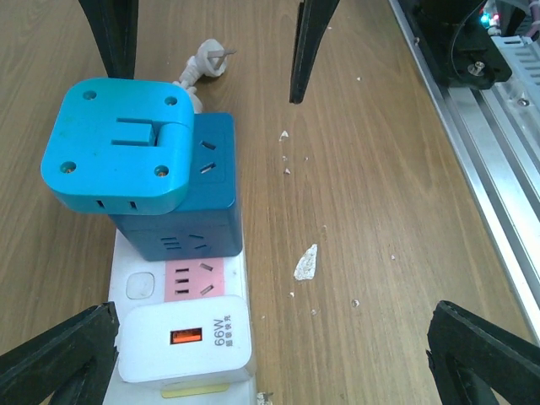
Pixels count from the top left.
- Identify whether the white charger at pixel <191, 343> is left or right of the gripper in the image.
= left
- Measured only along the gripper's pointing direction, how far away from the fingertips is the white charger at pixel <191, 343> (cm)? Digits only.
= 2.0
- Tell me whether the white charger at pixel <191, 343> is above or below the gripper axis in the wrist view, and how far. Use cm. Digits only. Positive means up.
= -3.0
